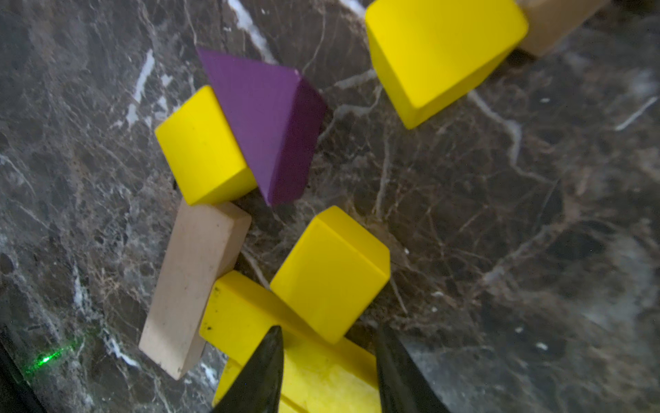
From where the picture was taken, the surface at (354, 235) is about 3.2 inches away.
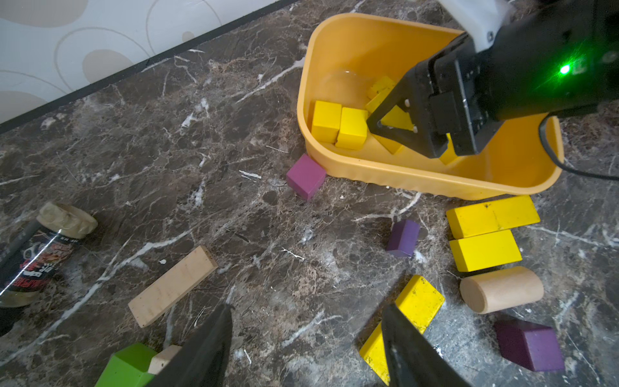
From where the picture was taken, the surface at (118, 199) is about 9.1 inches away.
